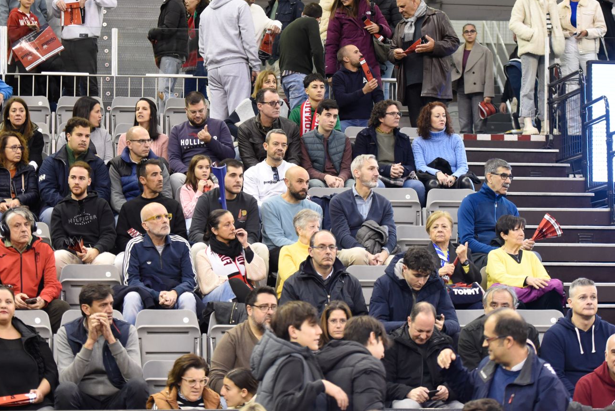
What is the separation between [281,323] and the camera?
40.4 ft

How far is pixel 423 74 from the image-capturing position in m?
24.7

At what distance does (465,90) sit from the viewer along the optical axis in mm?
25382

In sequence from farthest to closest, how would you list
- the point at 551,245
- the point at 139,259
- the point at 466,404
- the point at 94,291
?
the point at 551,245, the point at 139,259, the point at 94,291, the point at 466,404

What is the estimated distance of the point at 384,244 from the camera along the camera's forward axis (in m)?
19.3

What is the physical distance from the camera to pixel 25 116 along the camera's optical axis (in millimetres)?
21213

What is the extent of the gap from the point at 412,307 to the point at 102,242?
3.98 meters

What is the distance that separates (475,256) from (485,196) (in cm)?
80

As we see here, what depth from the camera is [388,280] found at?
16.2 m

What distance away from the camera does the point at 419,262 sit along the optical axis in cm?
1576

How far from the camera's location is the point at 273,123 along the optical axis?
21.9 metres

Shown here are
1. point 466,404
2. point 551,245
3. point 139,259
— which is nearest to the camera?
point 466,404

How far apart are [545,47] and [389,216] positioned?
6851 mm

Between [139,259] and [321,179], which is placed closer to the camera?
[139,259]

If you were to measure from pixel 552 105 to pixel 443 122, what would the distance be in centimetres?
394

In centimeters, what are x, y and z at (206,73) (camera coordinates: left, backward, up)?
(116, -2667, 151)

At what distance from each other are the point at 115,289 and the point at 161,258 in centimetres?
51

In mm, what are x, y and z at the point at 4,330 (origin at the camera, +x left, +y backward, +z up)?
(1924, -14789, -795)

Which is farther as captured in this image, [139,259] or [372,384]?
[139,259]

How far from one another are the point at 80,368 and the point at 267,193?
20.4 feet

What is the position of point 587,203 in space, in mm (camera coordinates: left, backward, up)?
(-2825, -23588, 21)

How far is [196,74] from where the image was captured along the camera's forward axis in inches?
1046

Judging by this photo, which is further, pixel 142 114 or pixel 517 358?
pixel 142 114
